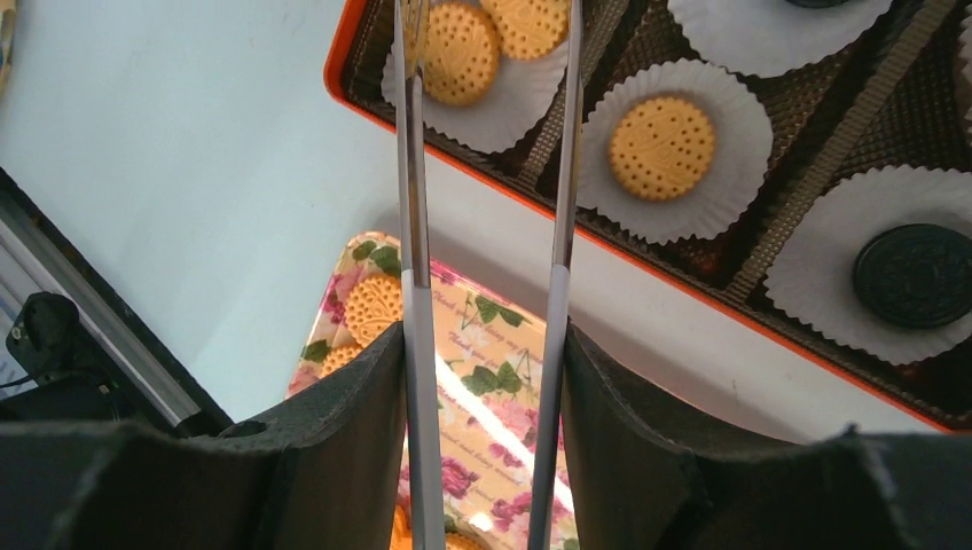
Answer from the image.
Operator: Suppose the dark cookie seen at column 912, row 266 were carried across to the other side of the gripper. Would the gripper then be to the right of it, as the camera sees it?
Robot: yes
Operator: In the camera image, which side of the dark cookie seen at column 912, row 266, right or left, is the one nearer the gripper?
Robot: left
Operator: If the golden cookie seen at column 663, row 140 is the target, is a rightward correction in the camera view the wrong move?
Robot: no
